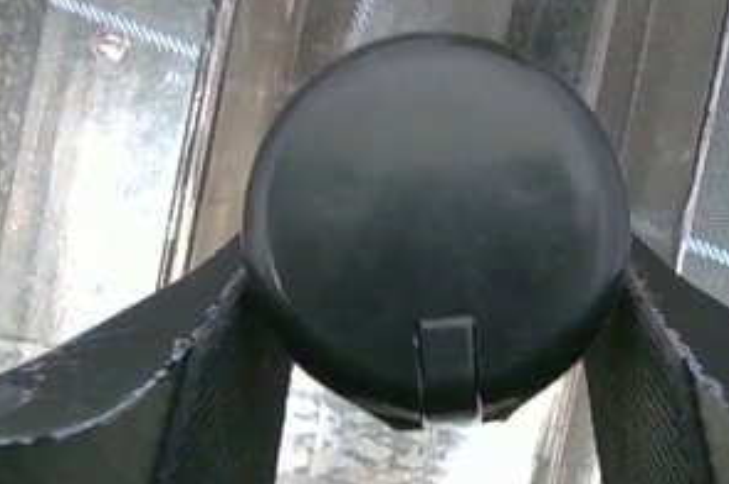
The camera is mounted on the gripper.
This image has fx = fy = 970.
How much jaw opening does the black lever cap require? Measure in mm. Leave out the unit. 40
